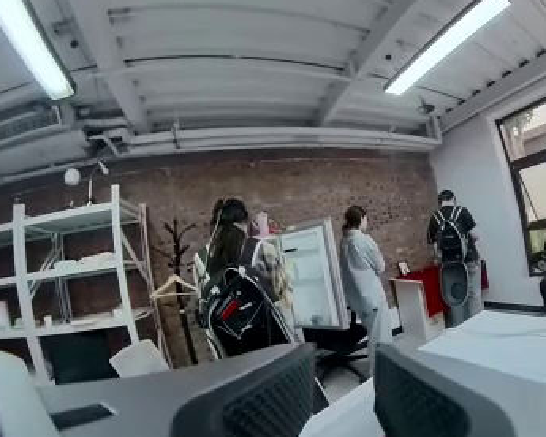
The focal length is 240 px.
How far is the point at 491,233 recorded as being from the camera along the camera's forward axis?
2392 mm

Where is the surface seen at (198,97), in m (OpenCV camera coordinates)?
(-0.806, -1.220, 2.424)

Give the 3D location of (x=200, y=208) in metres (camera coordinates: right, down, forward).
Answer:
(-0.776, -0.109, 2.658)

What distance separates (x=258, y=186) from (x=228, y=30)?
157.3 cm

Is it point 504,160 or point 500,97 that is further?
point 504,160

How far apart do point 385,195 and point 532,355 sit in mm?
3069

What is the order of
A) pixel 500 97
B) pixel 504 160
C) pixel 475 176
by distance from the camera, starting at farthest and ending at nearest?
pixel 475 176 > pixel 504 160 > pixel 500 97

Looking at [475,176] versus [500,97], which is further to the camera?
[475,176]

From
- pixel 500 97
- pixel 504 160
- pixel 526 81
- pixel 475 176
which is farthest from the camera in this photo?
pixel 475 176

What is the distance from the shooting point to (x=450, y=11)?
47.64 inches

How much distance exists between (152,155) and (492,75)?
157.70 inches

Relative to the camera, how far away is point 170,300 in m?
2.415

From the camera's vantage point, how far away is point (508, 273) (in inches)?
84.60

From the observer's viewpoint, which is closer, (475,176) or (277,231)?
(277,231)

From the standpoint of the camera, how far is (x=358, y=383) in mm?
1827

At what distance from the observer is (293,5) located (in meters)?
1.399

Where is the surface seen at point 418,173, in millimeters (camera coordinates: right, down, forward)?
(2188, -729, 3212)

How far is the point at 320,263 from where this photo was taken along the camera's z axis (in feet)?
5.674

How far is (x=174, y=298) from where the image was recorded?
2428 millimetres

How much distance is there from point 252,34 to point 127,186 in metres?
1.932

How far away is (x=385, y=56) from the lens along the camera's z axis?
1.838 m

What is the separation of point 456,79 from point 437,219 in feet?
5.612

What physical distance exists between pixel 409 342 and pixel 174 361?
104.01 inches
